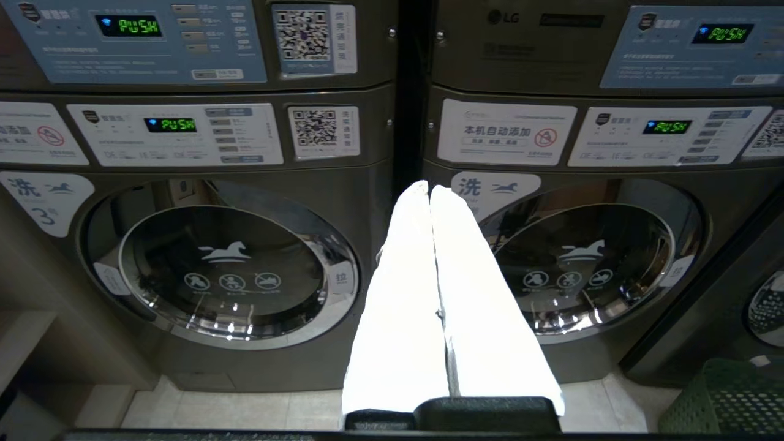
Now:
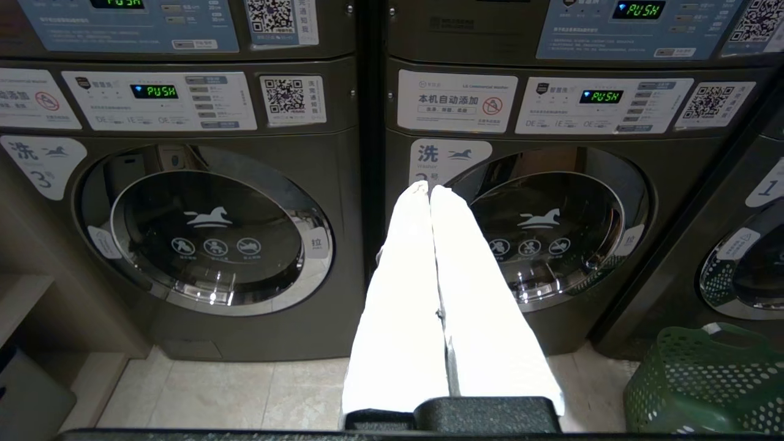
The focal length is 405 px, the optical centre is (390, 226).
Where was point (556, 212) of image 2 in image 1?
[601, 243]
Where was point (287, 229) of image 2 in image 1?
[310, 264]
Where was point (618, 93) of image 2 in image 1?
[686, 123]
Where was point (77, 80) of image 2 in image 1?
[84, 114]
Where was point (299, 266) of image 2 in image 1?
[321, 299]
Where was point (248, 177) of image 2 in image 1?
[271, 212]
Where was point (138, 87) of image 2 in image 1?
[153, 120]
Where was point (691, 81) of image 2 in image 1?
[768, 109]
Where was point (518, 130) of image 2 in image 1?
[571, 162]
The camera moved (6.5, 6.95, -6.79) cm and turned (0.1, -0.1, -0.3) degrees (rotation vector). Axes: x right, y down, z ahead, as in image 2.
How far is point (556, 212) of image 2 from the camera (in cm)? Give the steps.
In image 1: (601, 243)
Lens distortion: small
Without the rotation = (601, 243) rotated by (-0.1, 0.1, 0.3) degrees = (602, 245)
Parallax in x = 602 - 556 = 46 px
Pixels from centre = 602 - 390 = 212 px
Depth = (focal length · move right - pixels from centre · move ahead) / parallax = (405 · 6.5 - 212 · (-6.79)) / 46 = (2632.5 - (-1439.48)) / 46 = 4071.98 / 46 = 88.5 cm
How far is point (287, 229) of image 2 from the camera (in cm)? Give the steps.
In image 1: (310, 264)
Lens distortion: small
Without the rotation = (310, 264) rotated by (-0.1, 0.1, 0.3) degrees = (311, 264)
Parallax in y = 264 - 229 = 35 px
Pixels from centre = 264 - 226 = 38 px
Depth = (focal length · move down - pixels from centre · move ahead) / parallax = (405 · 6.95 - 38 · (-6.79)) / 35 = (2814.75 - (-258.02)) / 35 = 3072.77 / 35 = 87.8 cm
